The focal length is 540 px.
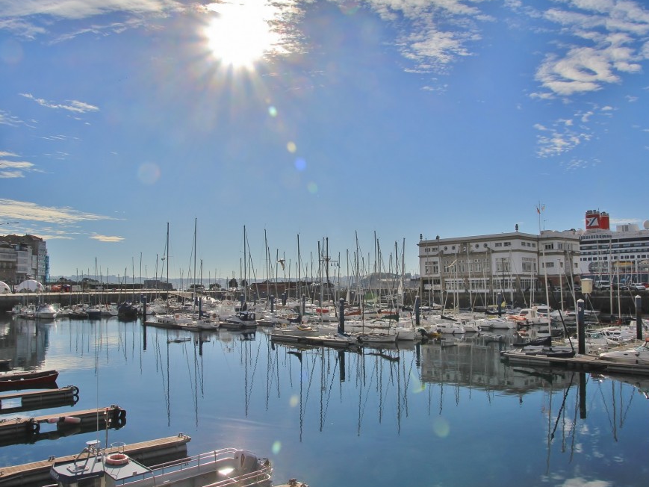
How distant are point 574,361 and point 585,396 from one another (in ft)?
29.7

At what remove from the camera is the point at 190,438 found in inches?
862

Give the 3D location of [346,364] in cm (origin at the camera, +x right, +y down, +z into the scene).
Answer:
(183, 1013, 4452)

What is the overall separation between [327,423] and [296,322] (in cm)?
4896

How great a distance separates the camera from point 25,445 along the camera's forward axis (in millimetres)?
23341

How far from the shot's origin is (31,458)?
2164 centimetres

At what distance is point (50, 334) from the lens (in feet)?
234

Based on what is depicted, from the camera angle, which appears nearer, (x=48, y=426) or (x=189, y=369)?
(x=48, y=426)

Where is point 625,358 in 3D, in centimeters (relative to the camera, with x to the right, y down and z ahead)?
(2111, 811, 3668)

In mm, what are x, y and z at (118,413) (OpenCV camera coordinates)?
(-10132, 8389, 26815)

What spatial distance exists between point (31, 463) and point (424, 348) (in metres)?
39.9

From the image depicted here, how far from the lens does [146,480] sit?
15431 millimetres

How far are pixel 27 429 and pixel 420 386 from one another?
22.1m

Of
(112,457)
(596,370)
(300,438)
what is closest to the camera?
(112,457)

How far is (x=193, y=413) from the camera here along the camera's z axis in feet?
94.1

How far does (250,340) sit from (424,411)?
126 ft

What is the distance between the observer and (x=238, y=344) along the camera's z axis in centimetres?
6044

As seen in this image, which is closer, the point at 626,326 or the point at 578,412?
the point at 578,412

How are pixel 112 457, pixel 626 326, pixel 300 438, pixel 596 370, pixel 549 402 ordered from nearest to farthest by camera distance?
pixel 112 457 < pixel 300 438 < pixel 549 402 < pixel 596 370 < pixel 626 326

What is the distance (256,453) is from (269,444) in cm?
130

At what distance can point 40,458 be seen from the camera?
21604 mm

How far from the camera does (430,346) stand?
54213 millimetres

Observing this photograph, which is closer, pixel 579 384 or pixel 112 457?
pixel 112 457
